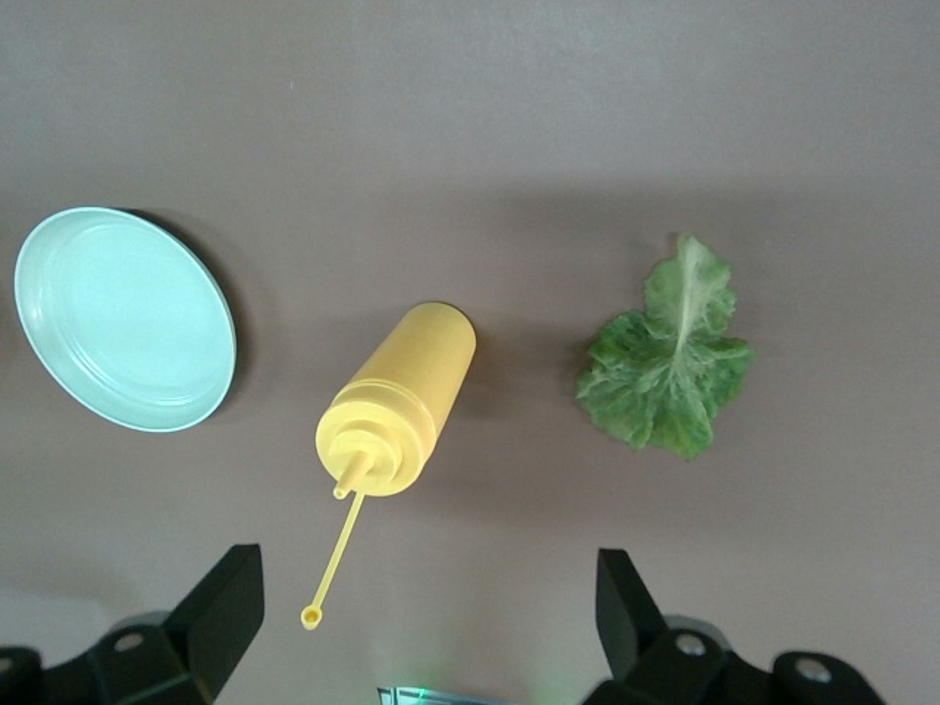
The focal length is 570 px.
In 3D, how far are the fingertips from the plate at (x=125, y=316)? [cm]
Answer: 44.9
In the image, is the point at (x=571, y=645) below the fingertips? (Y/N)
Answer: Y
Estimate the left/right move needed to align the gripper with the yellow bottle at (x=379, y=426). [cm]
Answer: left 3.8
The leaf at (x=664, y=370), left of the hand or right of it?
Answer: right
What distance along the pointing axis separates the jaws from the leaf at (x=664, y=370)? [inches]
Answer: 10.0
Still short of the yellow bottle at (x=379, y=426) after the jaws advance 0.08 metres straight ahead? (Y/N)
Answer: Y
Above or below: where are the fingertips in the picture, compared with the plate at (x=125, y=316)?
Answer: below
